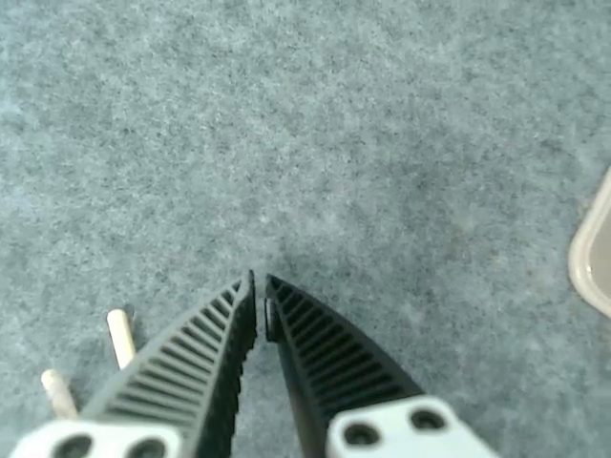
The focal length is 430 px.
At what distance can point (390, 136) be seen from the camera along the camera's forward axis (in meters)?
0.17

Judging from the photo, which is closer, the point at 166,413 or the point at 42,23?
the point at 166,413

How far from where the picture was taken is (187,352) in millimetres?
96

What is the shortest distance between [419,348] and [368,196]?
6.3 cm

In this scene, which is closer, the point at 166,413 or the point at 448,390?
the point at 166,413

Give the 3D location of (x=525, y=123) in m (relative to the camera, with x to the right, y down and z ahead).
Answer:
(0.096, -0.044, 0.182)

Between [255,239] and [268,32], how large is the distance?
0.08 metres

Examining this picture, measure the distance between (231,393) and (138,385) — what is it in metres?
0.02

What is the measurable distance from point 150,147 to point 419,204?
108 mm

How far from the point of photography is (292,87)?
6.78 inches

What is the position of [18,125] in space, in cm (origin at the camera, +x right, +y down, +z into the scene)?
(-10.4, -3.8, 16.2)

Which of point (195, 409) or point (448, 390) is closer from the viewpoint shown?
point (195, 409)

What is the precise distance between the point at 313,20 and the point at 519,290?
136 millimetres

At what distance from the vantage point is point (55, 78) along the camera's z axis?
0.16 m

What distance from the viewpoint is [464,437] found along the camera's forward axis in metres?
0.07

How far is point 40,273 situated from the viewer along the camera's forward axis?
15.8cm

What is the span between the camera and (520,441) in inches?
6.77

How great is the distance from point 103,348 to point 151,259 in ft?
0.12

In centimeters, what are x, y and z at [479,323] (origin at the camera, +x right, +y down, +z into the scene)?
(7.2, 3.8, 17.2)

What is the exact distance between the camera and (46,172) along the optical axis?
16.1 centimetres

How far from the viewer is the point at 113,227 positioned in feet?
0.53
